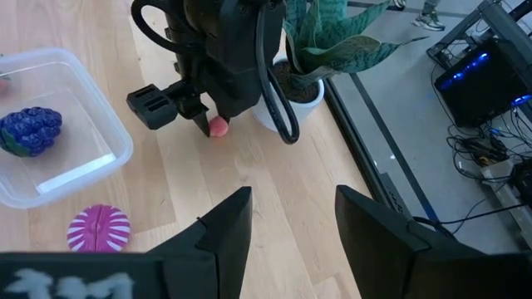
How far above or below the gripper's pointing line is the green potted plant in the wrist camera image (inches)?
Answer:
That's 3.2 in up, gripper frame.
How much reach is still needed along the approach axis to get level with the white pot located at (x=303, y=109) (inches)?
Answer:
11.1 in ahead.
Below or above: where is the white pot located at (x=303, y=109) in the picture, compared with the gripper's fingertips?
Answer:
The white pot located at (x=303, y=109) appears above the gripper's fingertips in the picture.
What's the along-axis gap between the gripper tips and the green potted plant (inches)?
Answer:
Estimated 10.1 in.
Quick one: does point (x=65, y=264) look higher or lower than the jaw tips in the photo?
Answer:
In the photo, point (x=65, y=264) appears lower than the jaw tips.
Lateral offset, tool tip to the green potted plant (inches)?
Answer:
It's 2.6 in right.
